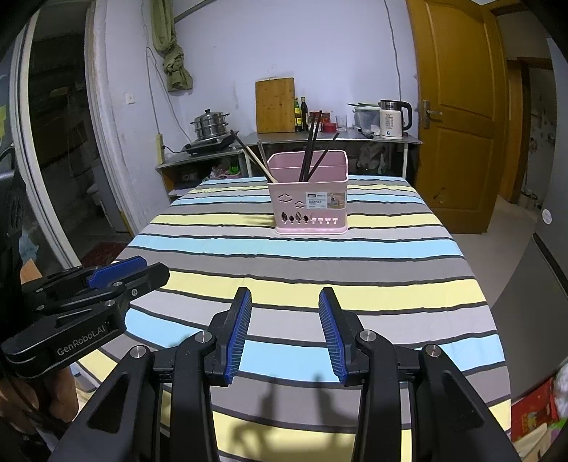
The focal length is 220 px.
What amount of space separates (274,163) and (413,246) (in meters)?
0.31

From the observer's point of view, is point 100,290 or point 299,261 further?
point 299,261

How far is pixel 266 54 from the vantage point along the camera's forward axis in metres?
1.32

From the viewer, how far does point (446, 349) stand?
18.7 cm

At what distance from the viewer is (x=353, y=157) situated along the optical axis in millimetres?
1547

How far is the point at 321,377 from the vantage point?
0.20 m

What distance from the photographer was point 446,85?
89.3 cm

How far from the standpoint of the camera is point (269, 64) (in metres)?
1.37

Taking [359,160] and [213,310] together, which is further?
[359,160]

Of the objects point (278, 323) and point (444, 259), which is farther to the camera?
point (444, 259)

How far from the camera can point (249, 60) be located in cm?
136.7

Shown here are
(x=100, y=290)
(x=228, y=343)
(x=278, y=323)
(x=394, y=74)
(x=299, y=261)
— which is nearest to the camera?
(x=228, y=343)

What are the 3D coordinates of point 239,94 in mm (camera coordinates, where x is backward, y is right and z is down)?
(-1537, -355, -1103)

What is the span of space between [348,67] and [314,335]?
173.6 cm

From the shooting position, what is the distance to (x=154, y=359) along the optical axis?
0.07m

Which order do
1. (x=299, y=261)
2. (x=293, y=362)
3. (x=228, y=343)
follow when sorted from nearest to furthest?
1. (x=228, y=343)
2. (x=293, y=362)
3. (x=299, y=261)

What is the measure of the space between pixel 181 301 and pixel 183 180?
5.138ft

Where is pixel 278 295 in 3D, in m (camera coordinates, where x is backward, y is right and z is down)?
(-0.307, -0.008, 0.091)

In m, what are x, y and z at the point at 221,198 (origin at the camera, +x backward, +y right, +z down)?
(-0.619, -0.179, -0.094)

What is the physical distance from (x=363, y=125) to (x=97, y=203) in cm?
310.1

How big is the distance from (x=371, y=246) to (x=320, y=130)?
51.75 inches

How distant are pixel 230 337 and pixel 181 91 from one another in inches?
84.16

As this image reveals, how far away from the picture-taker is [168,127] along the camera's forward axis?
151.4 cm
